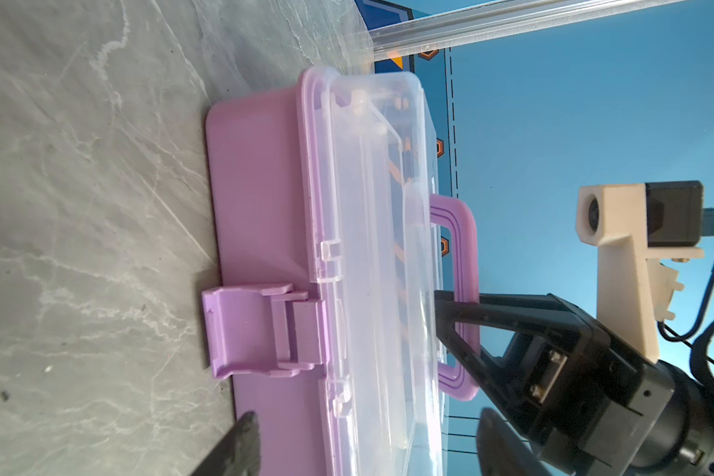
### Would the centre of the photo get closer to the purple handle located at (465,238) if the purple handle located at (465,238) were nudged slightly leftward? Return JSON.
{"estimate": "yes"}

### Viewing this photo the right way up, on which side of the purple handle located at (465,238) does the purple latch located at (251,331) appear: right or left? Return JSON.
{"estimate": "left"}

